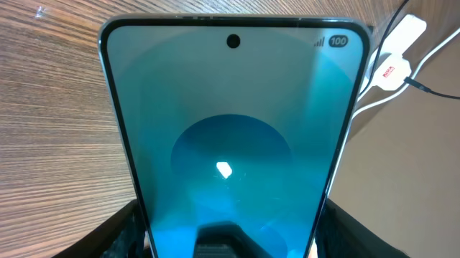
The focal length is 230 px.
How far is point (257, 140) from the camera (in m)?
0.075
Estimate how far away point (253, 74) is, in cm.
6.6
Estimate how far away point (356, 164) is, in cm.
76.9
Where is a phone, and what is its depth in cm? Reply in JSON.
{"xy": [233, 86], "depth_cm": 6.7}
